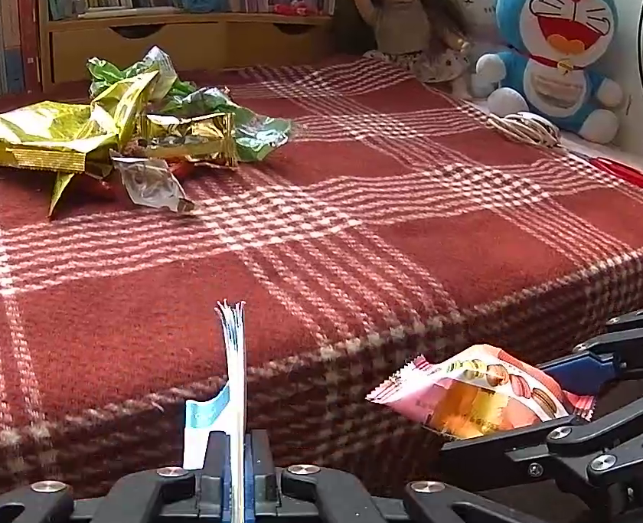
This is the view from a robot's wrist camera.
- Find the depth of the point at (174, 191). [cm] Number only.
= 34.2
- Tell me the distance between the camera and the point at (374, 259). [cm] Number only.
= 31.6
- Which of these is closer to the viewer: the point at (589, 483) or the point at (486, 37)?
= point at (589, 483)
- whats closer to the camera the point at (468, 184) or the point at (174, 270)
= point at (174, 270)
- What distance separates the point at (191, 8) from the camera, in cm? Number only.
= 71.6
